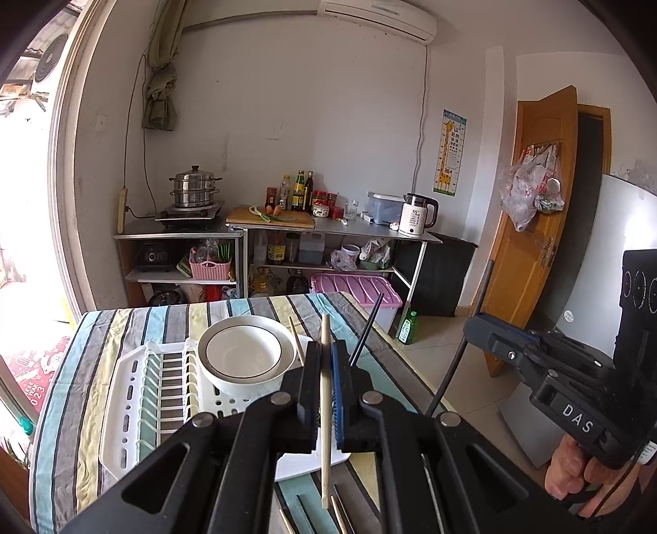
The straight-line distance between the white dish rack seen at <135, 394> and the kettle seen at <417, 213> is 1.41 m.
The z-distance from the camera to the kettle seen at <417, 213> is 1.29 m.
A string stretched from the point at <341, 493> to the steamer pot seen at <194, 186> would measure 1.36 m.
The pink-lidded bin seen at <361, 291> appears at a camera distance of 1.55 m.
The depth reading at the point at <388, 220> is 1.52 m.
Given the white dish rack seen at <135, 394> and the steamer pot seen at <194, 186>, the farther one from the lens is the steamer pot.
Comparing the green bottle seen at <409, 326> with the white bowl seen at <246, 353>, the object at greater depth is the green bottle.
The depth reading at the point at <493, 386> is 1.28 m.
